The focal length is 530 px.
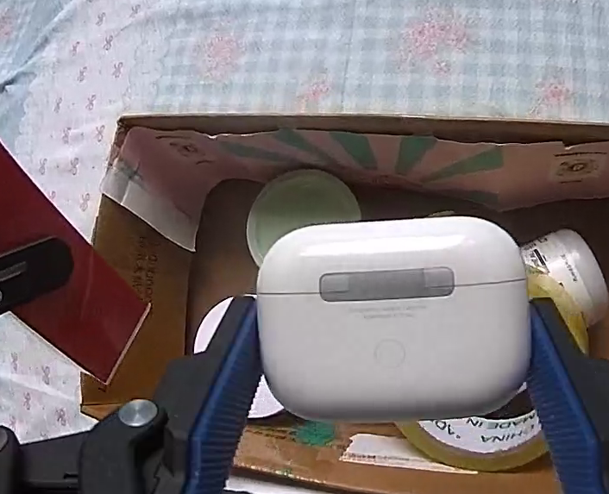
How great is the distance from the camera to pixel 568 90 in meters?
0.294

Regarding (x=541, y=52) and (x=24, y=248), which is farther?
(x=541, y=52)

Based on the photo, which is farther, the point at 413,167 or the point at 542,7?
the point at 542,7

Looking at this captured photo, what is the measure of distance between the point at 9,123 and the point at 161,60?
0.683 ft

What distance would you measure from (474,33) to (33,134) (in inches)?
16.32

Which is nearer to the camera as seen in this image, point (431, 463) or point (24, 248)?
point (24, 248)

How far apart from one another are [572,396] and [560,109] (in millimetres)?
269

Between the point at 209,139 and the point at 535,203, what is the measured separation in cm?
19.0

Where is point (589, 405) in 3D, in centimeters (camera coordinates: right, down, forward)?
(4.4, 2.7, 7.3)

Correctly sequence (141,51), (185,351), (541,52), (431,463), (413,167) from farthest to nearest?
1. (141,51)
2. (185,351)
3. (541,52)
4. (413,167)
5. (431,463)

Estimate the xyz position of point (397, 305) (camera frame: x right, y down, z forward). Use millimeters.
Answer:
(18, 12, 102)

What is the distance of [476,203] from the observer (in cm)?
29.8

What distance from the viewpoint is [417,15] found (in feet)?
1.117

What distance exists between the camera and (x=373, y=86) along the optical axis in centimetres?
34.5

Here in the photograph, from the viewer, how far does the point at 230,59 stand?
1.288ft

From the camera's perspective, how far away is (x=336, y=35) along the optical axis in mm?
362

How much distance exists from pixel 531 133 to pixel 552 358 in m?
0.157

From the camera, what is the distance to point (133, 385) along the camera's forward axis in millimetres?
308

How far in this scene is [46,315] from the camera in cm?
19.2

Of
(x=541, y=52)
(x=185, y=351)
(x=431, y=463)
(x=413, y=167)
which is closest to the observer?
(x=431, y=463)

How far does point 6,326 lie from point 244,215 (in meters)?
0.278

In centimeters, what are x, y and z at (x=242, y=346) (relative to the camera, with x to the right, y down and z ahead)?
(-1.2, 1.9, 10.2)

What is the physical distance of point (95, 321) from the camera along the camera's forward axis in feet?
0.705
